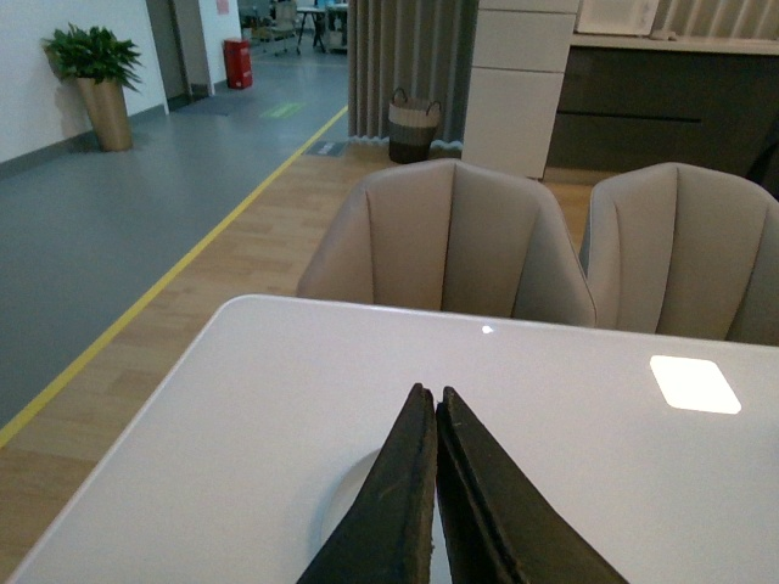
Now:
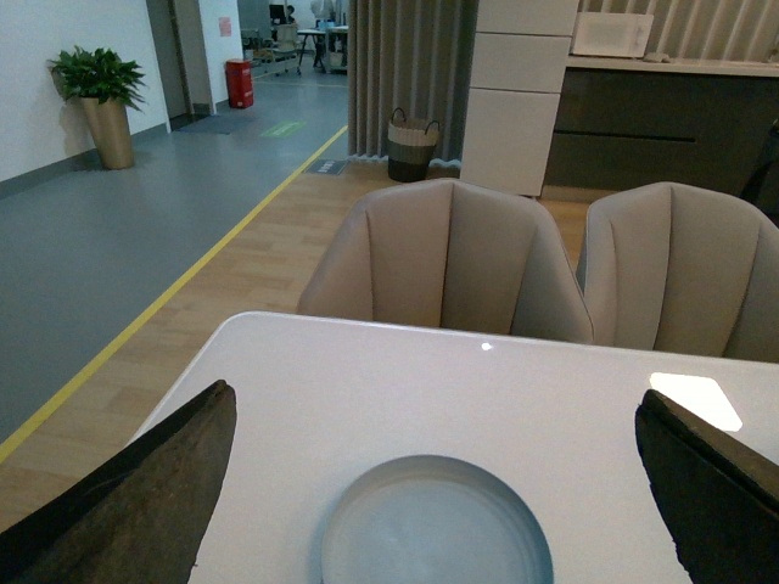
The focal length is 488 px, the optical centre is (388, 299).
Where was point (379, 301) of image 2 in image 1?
[379, 283]
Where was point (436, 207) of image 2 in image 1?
[437, 189]
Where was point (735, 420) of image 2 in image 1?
[734, 403]
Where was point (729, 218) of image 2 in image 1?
[735, 200]
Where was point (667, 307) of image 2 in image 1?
[670, 290]
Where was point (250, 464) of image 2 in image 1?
[249, 447]
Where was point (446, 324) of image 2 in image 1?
[446, 307]
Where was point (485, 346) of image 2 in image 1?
[485, 329]
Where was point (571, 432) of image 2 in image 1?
[572, 416]
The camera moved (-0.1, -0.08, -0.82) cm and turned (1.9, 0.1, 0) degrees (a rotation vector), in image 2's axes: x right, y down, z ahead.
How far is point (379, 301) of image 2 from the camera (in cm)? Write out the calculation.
Match in image 1: (379, 283)
Lens distortion: small
Corrected for the turn = (379, 283) rotated by (-1.9, -0.1, 0) degrees = (378, 299)
Parallax in y = 299 − 301 = -2 px, too small to triangulate
Depth by eye ≈ 86.5 cm
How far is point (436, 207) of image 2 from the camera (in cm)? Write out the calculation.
Match in image 1: (437, 189)
Lens distortion: small
Corrected for the turn = (437, 189) rotated by (-1.9, -0.1, 0) degrees = (436, 206)
Parallax in y = 206 − 207 = -1 px, too small to triangulate
Depth by eye ≈ 81.5 cm
